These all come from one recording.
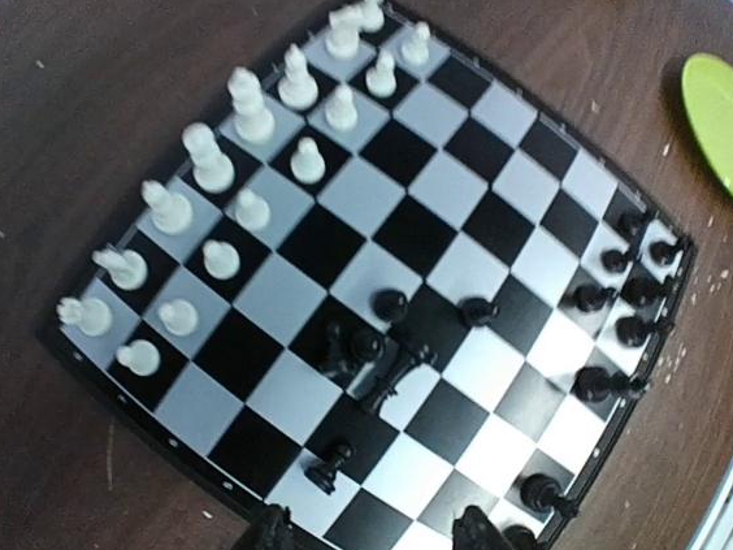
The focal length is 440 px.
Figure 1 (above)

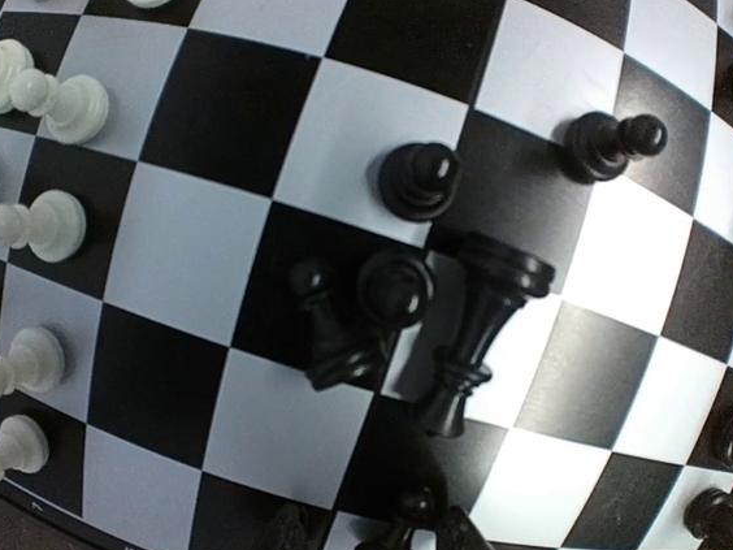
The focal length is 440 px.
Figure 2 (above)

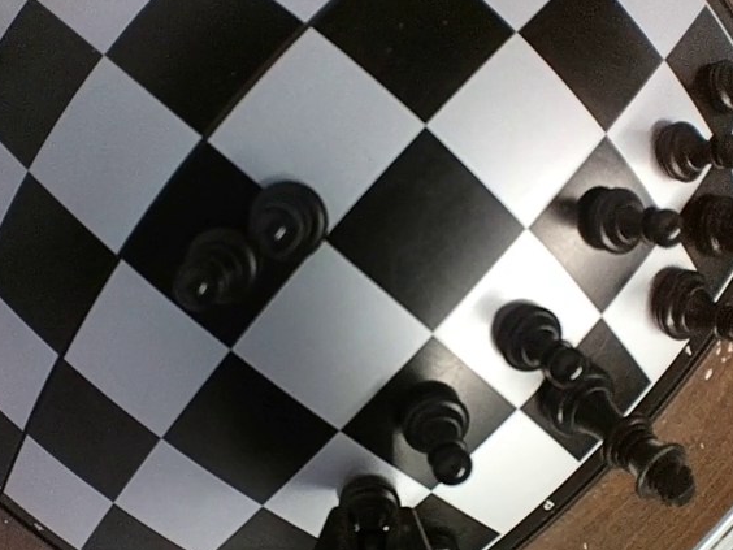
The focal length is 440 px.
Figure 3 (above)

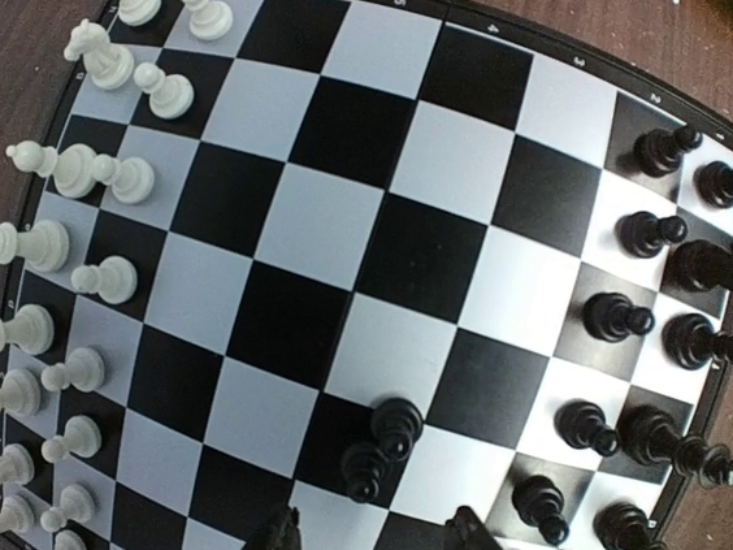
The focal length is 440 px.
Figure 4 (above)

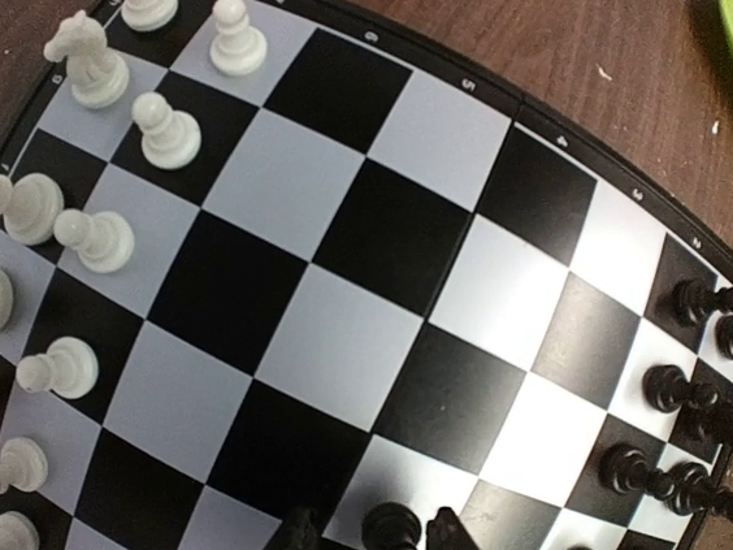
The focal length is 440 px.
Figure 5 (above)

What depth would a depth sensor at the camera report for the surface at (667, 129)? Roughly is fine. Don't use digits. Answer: fifteen centimetres
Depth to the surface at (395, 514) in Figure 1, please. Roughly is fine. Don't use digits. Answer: eighteen centimetres
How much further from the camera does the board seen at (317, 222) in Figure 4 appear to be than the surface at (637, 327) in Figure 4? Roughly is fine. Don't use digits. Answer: three centimetres
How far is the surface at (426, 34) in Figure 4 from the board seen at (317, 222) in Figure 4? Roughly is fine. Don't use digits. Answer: seven centimetres
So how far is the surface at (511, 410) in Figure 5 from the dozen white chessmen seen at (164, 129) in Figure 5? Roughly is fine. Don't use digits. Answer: eleven centimetres
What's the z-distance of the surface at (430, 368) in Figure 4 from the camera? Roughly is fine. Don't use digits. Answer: thirteen centimetres
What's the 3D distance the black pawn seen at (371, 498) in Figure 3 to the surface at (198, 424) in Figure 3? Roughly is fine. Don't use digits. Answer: four centimetres
